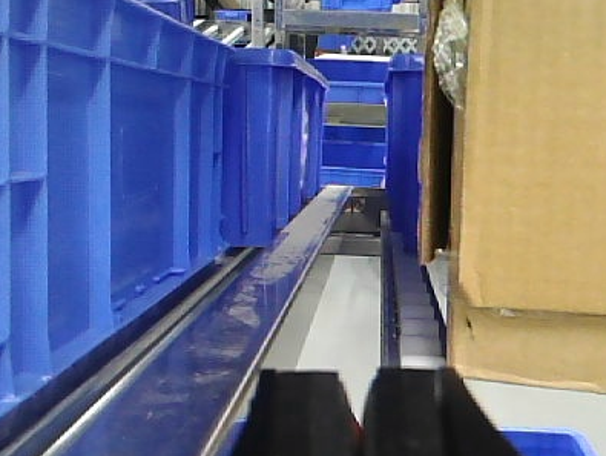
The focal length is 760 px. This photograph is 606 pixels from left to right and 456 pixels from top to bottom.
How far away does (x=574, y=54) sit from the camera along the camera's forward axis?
0.30m

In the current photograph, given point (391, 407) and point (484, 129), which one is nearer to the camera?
point (391, 407)

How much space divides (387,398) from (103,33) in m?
0.28

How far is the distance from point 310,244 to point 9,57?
32.3cm

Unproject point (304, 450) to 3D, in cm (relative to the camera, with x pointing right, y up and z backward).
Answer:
(0.0, -2.7, -9.1)

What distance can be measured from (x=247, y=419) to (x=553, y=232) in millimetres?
236

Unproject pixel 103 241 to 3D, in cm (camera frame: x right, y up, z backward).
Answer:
(-9.0, -0.6, -35.3)

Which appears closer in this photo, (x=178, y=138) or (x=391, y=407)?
(x=391, y=407)

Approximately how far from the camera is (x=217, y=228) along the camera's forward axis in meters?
0.62

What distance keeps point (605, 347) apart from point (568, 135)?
9.4 cm

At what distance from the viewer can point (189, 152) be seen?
1.627 ft

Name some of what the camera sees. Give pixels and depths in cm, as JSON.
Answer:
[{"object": "smaller blue bin", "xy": [272, 143], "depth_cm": 64.8}]

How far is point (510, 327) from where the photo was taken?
1.073ft

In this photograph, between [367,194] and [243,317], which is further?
[367,194]

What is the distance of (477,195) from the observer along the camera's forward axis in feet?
1.03

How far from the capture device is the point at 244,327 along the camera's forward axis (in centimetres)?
35.6

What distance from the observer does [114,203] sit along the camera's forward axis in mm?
387

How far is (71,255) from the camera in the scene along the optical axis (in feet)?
1.08
